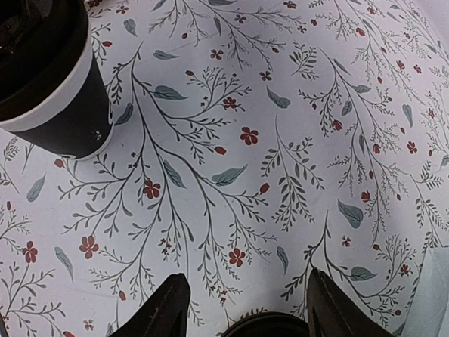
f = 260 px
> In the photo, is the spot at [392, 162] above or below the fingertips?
Above
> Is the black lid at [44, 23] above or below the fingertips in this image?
Above
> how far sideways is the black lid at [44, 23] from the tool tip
Left 93 millimetres
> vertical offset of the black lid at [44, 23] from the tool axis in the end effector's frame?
Up 106 millimetres
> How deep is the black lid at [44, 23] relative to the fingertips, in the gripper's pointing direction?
About 40 millimetres
